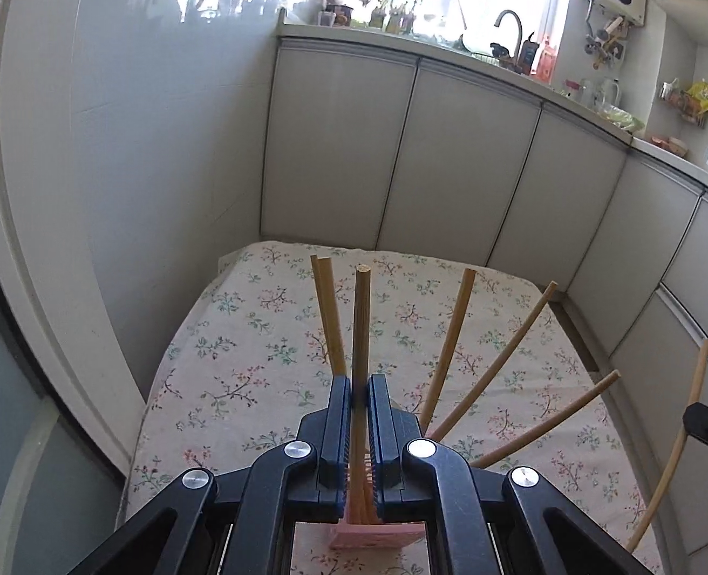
Which of the two, the spot at (200, 364) or the spot at (190, 74), is further from the camera? Answer in JSON. Answer: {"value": "spot at (190, 74)"}
Please identify which of the spot at (344, 15) and the spot at (395, 398) is nearest the camera. Answer in JSON. Answer: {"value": "spot at (395, 398)"}
Say whether the spot at (440, 228) is located less than 2 m from the camera that shot this. Answer in JSON. Answer: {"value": true}
